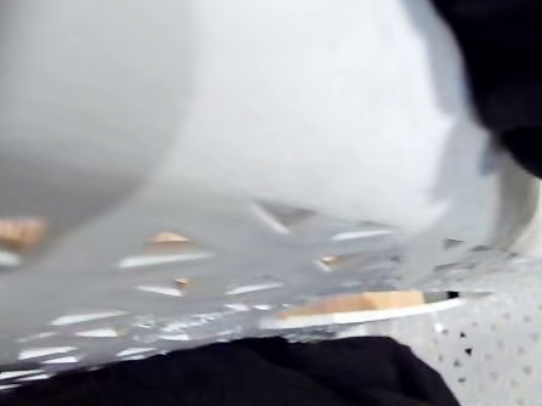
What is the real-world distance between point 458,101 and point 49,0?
54 millimetres

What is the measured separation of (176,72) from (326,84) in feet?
0.061

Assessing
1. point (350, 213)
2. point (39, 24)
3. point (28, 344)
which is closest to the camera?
point (39, 24)

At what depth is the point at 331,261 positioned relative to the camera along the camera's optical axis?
0.080 metres

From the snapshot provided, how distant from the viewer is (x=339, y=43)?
1.88 inches

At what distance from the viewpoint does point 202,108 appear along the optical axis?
4.8 cm

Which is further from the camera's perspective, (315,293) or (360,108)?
(315,293)

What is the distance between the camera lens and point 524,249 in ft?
0.337

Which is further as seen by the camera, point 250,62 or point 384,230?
point 384,230

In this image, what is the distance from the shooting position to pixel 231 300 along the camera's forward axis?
8.6 cm

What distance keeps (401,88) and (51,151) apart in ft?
0.151

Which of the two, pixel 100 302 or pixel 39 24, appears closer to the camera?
pixel 39 24

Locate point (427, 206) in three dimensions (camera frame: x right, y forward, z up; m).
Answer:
(0.030, 0.067, 0.000)

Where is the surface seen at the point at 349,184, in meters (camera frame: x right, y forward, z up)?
(0.013, 0.059, 0.003)

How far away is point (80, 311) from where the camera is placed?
3.01 inches

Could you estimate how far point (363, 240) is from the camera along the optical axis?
72 millimetres

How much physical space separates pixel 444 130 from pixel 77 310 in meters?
0.076

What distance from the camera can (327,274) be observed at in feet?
0.280

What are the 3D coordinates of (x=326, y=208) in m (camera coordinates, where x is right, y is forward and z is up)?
(0.010, 0.062, -0.001)

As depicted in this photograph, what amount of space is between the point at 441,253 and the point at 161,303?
6.7 centimetres

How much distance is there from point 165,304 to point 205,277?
13mm

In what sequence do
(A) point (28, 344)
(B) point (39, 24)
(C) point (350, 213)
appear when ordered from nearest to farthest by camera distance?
1. (B) point (39, 24)
2. (C) point (350, 213)
3. (A) point (28, 344)

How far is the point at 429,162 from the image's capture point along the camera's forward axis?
0.061 meters
